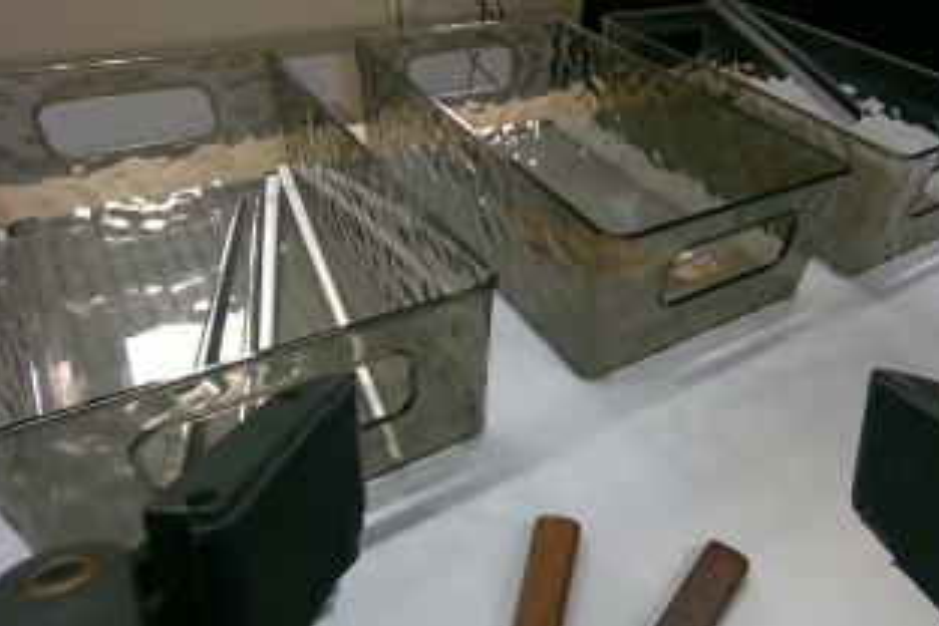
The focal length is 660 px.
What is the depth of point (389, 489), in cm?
24.5
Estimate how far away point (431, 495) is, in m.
0.245
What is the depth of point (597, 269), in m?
0.259
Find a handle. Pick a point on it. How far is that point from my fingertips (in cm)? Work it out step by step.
Where the fingertips would meet: pixel (615, 405), depth ~ 11.4 cm
Handle: pixel (552, 549), depth ~ 22.1 cm
Forward = object depth - fingertip depth = 22.1 - 11.4 = 10.7 cm
Right of the fingertips ~ -1.2 cm
Down from the fingertips ~ 5.6 cm
Straight-line distance = sqrt(forward**2 + right**2 + down**2) = sqrt(10.7**2 + (-1.2)**2 + 5.6**2) = 12.1 cm
